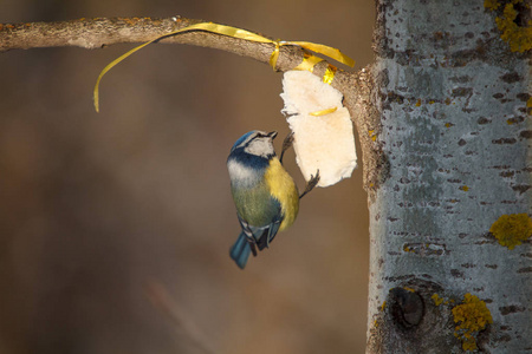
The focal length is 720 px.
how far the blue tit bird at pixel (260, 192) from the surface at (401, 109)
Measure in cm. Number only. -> 15.7
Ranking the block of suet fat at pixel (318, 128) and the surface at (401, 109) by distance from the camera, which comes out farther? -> block of suet fat at pixel (318, 128)
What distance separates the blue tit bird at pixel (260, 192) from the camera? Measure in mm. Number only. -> 597
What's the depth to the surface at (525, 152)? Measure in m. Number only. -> 0.470
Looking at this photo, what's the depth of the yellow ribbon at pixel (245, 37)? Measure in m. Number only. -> 0.546
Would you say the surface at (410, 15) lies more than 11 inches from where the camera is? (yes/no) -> Yes.
